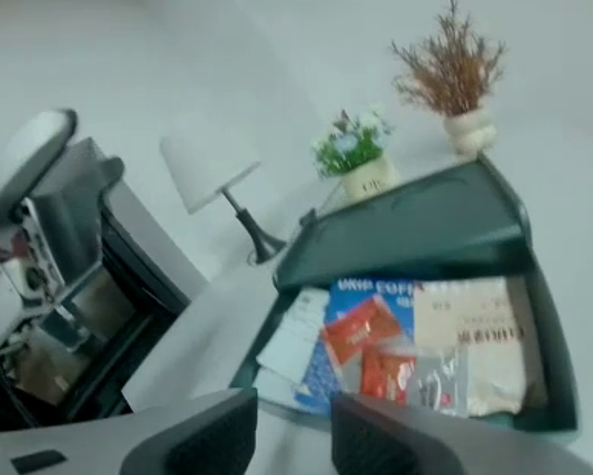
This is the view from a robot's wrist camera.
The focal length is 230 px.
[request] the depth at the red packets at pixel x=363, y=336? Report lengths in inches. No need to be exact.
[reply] 6 in
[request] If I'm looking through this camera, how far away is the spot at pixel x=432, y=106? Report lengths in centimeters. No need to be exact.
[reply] 43 cm
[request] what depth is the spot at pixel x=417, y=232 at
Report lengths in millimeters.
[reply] 188 mm
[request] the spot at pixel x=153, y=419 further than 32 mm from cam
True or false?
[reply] true
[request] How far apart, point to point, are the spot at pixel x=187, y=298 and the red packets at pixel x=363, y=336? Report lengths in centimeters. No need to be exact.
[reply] 92 cm
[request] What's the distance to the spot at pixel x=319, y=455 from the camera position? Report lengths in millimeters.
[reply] 126 mm
